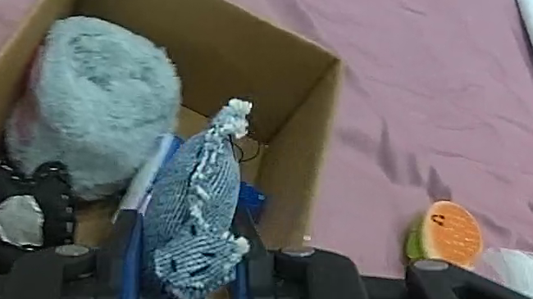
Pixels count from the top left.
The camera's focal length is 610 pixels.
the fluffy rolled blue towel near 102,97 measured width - 6.8 cm
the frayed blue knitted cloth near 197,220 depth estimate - 13.0 cm
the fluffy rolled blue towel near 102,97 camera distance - 27.9 cm
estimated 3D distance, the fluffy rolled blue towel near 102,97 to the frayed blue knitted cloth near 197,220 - 15.6 cm
